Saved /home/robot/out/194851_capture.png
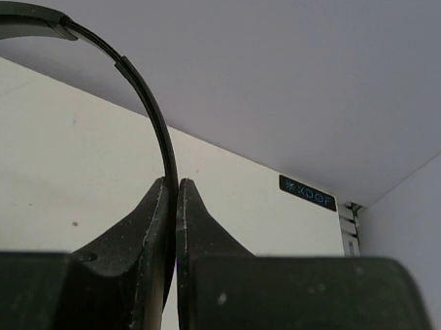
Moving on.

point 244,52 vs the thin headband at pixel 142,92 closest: thin headband at pixel 142,92
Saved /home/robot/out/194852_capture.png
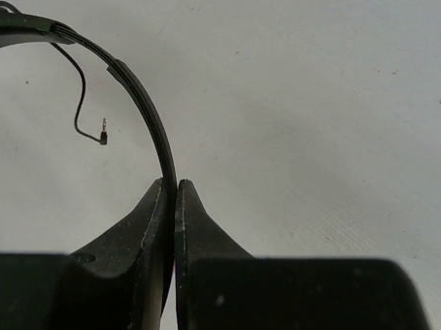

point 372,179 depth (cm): 38.8
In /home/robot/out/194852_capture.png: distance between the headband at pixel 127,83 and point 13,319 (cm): 10.3
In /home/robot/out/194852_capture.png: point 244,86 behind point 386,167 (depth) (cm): 6.4
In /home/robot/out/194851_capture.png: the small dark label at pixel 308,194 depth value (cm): 65.4
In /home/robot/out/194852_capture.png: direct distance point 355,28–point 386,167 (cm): 17.0
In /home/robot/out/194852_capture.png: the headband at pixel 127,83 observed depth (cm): 12.3
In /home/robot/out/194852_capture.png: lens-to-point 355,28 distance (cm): 44.4
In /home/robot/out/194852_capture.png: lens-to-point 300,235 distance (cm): 38.6
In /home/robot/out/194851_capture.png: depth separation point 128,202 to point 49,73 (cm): 7.8
